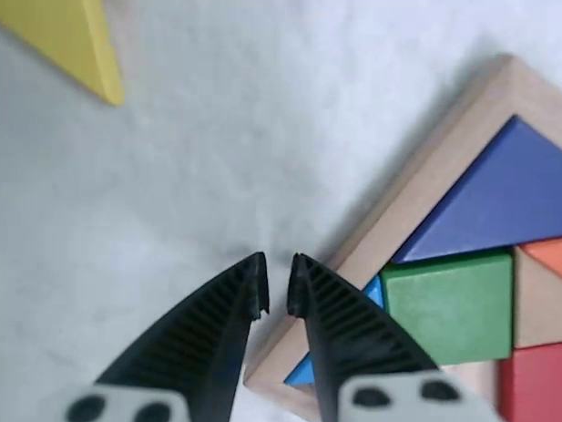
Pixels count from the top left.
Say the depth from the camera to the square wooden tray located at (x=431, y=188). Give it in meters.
That's 0.105 m.
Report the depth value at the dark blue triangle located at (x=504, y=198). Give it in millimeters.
The dark blue triangle located at (x=504, y=198) sits about 103 mm away.
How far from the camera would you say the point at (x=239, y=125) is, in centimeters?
The camera is 11.3 cm from the point at (x=239, y=125).
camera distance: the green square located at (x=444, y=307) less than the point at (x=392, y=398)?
no
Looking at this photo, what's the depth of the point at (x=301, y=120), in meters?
Estimated at 0.112 m.
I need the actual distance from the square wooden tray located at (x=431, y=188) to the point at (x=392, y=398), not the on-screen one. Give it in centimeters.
That's roughly 5.6 cm.
